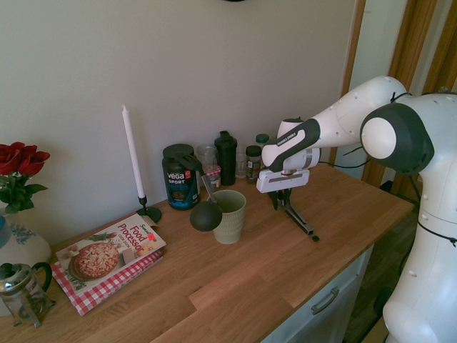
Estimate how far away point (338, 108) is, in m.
0.60
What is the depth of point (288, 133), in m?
0.73
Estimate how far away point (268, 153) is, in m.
0.81
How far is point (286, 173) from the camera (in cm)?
94.8
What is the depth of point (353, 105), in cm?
56.0
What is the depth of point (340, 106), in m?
0.60
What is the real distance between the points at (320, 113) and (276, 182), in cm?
36.7
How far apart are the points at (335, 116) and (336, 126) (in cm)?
2.4
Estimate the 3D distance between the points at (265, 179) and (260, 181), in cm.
2.3
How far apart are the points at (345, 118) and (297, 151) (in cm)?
16.2
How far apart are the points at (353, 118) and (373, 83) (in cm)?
7.3
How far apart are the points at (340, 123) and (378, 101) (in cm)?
9.5
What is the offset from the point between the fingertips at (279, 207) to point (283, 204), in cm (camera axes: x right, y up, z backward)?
1.6, 1.1, -0.1
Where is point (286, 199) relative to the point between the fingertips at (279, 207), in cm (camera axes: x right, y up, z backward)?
2.2, 3.5, 2.4
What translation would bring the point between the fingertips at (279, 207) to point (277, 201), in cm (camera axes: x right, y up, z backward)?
-1.4, 2.8, 3.6
